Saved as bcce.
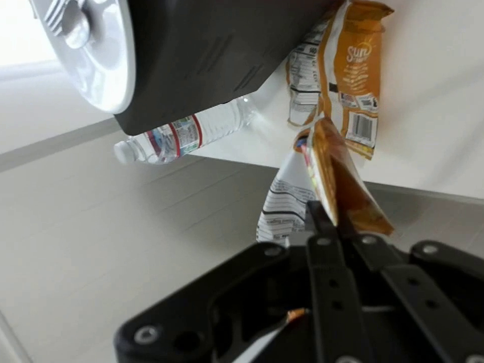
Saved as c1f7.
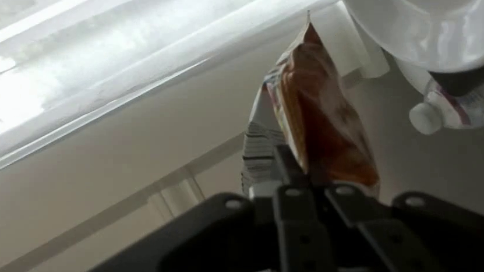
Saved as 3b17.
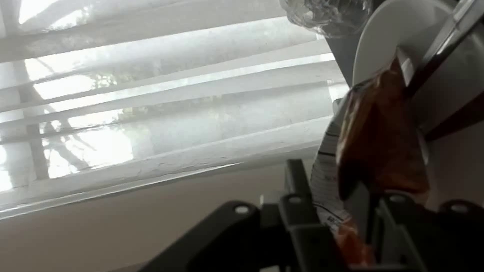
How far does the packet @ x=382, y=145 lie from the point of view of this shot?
Approx. 0.160 m
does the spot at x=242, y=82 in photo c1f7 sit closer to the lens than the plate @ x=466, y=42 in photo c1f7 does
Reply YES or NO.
NO
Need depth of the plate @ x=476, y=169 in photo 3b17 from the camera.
Approx. 0.183 m
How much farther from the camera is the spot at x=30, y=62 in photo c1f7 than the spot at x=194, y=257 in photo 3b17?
0.603 m
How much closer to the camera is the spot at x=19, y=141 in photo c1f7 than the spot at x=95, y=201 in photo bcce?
0.177 m
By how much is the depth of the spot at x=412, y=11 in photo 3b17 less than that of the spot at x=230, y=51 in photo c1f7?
0.524 m
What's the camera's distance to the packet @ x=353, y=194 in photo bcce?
Approx. 0.153 m
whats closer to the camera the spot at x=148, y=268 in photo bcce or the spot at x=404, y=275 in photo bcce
The spot at x=404, y=275 in photo bcce
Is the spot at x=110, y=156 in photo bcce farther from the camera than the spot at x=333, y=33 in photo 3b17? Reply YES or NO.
YES
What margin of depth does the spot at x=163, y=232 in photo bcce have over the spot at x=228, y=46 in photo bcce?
Approx. 0.742 m
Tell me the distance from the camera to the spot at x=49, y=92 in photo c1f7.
Approx. 0.717 m
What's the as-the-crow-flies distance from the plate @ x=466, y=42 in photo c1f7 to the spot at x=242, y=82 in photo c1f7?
Approx. 0.523 m
